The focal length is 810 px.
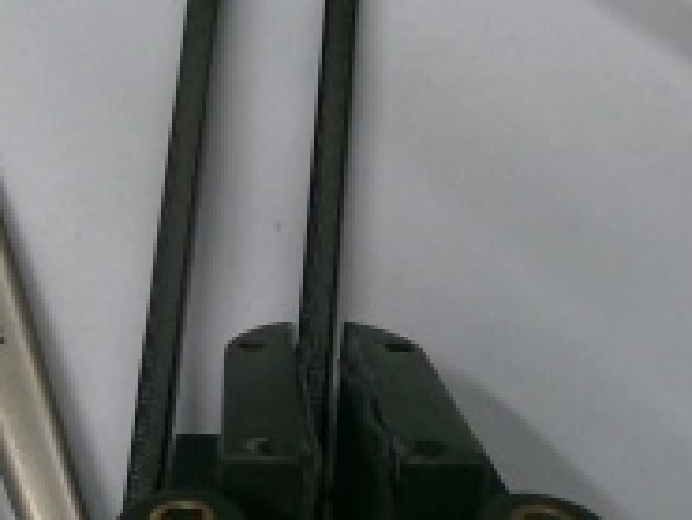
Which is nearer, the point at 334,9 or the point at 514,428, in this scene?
the point at 514,428

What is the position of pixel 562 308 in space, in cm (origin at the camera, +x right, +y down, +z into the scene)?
(3.0, 0.7, 11.9)

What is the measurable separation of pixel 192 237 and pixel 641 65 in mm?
74

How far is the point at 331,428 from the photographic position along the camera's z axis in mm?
96

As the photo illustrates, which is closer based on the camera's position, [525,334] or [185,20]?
[525,334]

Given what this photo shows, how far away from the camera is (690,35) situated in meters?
0.137

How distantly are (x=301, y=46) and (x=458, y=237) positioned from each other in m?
0.042

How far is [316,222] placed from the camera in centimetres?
12.2

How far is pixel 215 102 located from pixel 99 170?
2.2 centimetres

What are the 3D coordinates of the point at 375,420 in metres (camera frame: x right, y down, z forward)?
(0.003, 0.016, 0.080)

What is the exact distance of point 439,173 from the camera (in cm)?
12.7

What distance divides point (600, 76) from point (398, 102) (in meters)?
0.031

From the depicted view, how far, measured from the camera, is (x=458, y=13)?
5.47 inches

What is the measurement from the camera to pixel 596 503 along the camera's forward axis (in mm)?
108

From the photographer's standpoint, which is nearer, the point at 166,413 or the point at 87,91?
the point at 166,413

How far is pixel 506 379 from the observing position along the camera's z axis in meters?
0.114

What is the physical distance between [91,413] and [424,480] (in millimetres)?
58

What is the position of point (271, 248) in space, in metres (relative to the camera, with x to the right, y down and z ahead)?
(-0.011, -0.002, 0.121)

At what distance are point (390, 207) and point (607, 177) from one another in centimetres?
3.2

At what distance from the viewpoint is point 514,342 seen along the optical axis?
11.6cm

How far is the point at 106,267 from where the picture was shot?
119 millimetres
